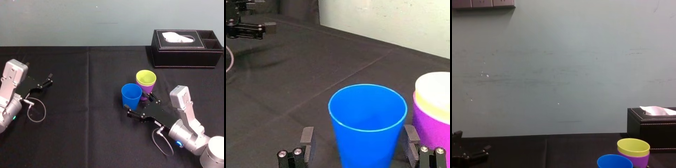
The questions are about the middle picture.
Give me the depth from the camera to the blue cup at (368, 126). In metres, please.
Somewhere near 0.217 m.
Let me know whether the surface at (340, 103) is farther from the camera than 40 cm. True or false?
False
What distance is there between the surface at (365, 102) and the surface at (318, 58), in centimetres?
I get 26.8 cm.
